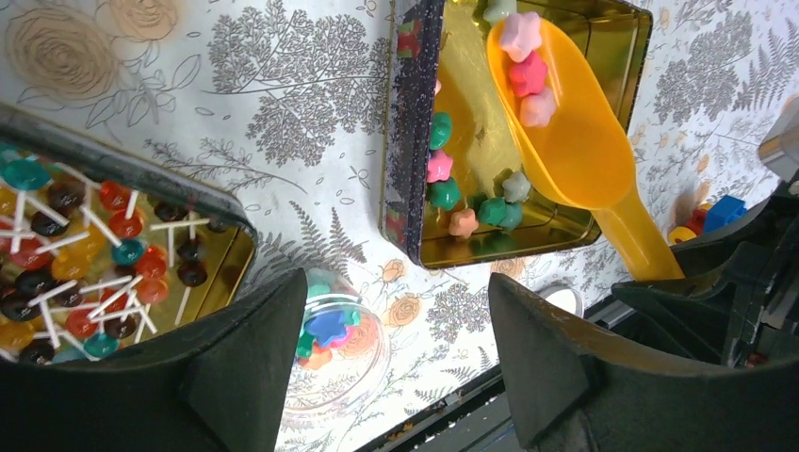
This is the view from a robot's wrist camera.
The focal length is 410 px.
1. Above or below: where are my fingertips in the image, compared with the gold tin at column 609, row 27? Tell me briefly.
The fingertips appear below the gold tin at column 609, row 27 in the image.
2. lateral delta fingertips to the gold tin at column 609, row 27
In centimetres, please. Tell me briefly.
Should be 15.2 centimeters to the right.
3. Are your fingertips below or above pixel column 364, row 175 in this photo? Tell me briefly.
In the photo, the fingertips are below pixel column 364, row 175.
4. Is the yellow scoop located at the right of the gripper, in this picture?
Yes
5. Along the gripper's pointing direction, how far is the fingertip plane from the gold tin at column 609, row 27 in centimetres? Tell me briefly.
Approx. 21.7 centimeters.
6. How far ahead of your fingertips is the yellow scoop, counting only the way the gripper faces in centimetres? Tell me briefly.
The yellow scoop: 11.1 centimeters.
